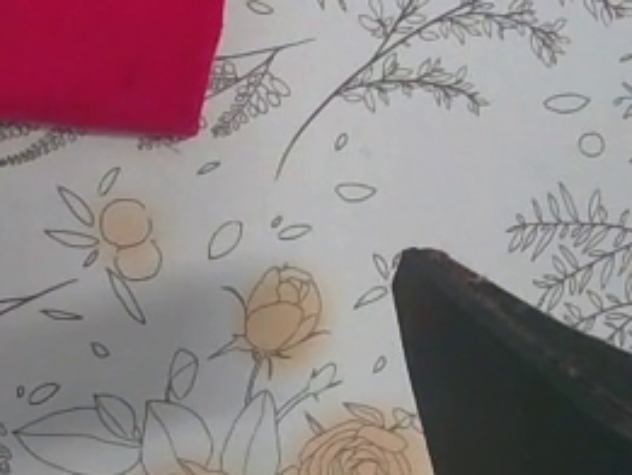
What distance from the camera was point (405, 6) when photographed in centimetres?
21.3

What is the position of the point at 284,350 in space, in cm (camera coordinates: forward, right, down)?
(20.5, -0.7, 2.4)

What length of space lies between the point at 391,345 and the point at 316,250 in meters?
0.027

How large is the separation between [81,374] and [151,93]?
0.192ft

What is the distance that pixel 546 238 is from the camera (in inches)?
8.90

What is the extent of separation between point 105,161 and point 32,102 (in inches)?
0.82

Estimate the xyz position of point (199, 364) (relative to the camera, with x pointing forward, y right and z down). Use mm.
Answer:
(199, -25, 26)

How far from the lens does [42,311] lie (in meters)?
0.188

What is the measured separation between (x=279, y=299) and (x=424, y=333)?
0.065 m

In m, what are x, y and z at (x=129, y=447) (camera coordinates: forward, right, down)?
(0.195, -0.038, 0.043)

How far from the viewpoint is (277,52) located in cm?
20.3

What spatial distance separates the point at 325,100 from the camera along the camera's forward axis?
0.207m

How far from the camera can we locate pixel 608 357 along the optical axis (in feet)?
0.347

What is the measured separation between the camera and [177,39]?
181 millimetres

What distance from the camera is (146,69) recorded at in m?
0.180

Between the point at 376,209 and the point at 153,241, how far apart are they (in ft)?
0.163

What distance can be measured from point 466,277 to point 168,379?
0.274 ft

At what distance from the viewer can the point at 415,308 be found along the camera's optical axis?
0.149m
